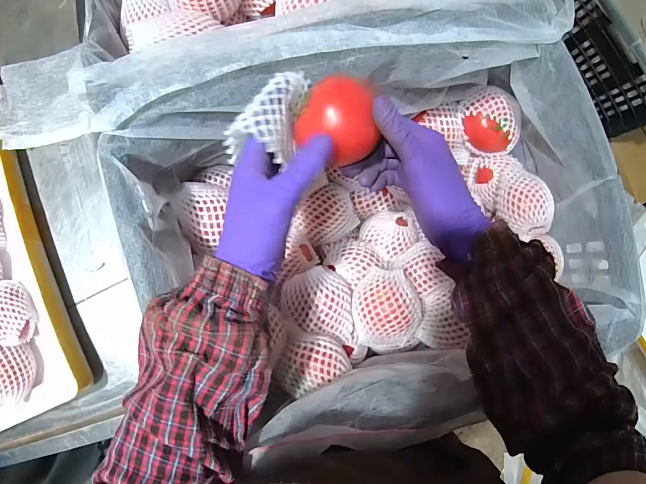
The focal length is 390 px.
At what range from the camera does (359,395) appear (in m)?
0.322

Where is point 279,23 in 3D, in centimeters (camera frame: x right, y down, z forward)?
(-3.3, -19.9, 31.4)

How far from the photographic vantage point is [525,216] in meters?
0.413

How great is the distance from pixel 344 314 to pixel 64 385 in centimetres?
35.2

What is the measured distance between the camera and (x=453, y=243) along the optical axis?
0.280 metres

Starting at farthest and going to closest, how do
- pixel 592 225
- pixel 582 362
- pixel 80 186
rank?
pixel 80 186 > pixel 592 225 > pixel 582 362

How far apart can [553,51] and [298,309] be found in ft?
1.329

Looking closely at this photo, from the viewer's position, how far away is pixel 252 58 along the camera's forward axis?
11.14 inches

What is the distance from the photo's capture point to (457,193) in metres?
0.277

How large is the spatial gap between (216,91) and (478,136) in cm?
32.0

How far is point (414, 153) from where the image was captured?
0.881 feet

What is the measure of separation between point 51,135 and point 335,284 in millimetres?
341

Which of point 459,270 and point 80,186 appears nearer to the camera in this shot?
point 459,270

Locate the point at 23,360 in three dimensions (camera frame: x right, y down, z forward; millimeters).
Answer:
(-366, 133, 360)

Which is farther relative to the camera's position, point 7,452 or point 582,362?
point 7,452

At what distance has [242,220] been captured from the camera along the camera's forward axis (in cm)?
26.9

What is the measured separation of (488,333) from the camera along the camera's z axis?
0.270 meters

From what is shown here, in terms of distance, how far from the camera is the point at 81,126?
0.312 m

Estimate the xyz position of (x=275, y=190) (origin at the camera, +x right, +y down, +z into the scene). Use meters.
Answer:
(-0.031, -0.035, 0.260)

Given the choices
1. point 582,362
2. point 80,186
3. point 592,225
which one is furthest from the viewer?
point 80,186

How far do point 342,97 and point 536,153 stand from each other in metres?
0.298

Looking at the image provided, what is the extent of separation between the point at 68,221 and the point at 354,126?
1.296 ft

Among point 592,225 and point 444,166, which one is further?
point 592,225
